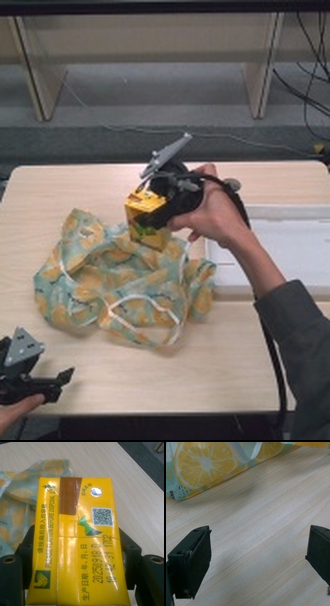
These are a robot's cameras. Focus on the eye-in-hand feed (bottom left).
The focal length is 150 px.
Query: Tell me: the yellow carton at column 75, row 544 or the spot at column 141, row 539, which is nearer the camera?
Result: Of the spot at column 141, row 539 and the yellow carton at column 75, row 544, the one nearer the lens is the yellow carton at column 75, row 544.
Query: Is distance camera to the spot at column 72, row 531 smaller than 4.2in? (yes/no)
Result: yes
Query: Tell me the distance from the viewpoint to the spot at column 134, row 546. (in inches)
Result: From the lens, the spot at column 134, row 546 is about 3.1in away.
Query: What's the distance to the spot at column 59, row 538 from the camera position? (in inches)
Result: From where the picture was taken, the spot at column 59, row 538 is about 3.0in away.
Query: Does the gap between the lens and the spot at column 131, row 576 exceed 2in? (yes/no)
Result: yes
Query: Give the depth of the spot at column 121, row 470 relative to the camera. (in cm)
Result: From the viewpoint of this photo, the spot at column 121, row 470 is 42.5cm away.
